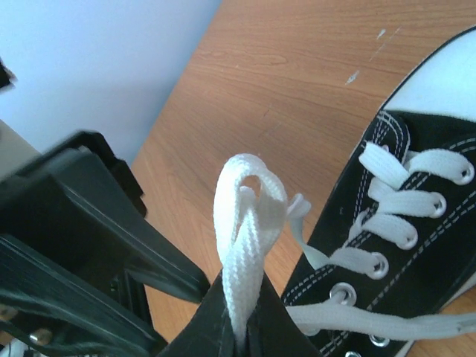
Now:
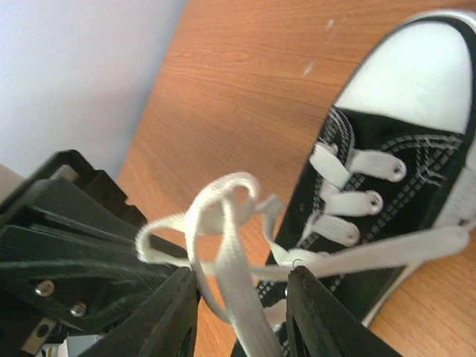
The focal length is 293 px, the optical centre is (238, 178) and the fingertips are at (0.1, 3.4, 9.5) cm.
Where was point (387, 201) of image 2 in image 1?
[450, 205]
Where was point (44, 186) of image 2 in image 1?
[74, 157]
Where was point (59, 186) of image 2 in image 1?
[89, 161]
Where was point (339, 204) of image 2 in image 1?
[397, 203]
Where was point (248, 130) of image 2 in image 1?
[278, 134]
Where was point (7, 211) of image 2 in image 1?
[31, 175]
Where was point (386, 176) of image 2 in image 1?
[452, 178]
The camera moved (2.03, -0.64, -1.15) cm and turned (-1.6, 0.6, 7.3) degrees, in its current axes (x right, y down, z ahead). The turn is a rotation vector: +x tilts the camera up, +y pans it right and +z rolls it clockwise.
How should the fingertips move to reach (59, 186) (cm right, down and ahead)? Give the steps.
In image 1: (89, 161)
Lens distortion: small, but the shift is too small to rely on once the turn is undone
Estimated depth ~ 13.5 cm
Right of the camera ~ -8.4 cm
Down from the camera ~ 0.4 cm
From the fingertips = (right, down, depth) - fingertips = (-8.4, 0.4, 13.5) - (0.1, 3.4, 9.5) = (-8.5, -3.0, 4.0) cm
Between the fingers? no
